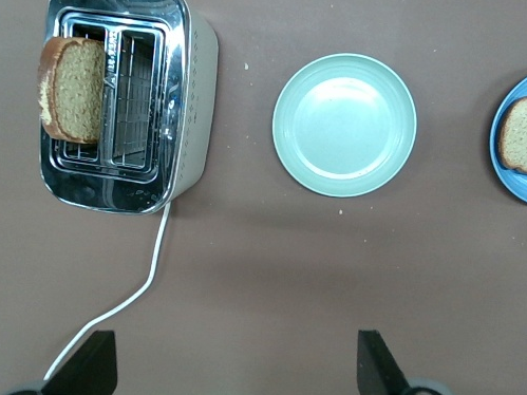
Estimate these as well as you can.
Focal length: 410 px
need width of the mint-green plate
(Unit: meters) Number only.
0.197
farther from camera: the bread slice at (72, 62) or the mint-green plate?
mint-green plate
